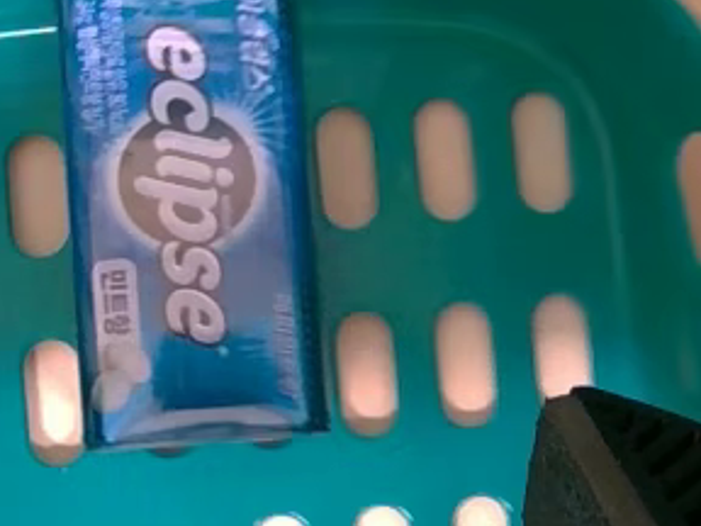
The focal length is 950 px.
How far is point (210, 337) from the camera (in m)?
0.15
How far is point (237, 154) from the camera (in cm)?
15.0
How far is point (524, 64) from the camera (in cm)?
17.4
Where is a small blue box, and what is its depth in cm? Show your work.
Position in the image: (191, 222)
Edges: (72, 211), (307, 194)
Apparent size = √((307 - 72)² + (211 - 194)²) = 236 px
Physical size ≈ 3.7 cm
Distance = focal length × physical size / apparent size = 950 × 3.7 / 236 = 14.9 cm
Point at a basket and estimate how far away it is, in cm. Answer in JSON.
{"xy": [668, 64], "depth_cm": 15.4}
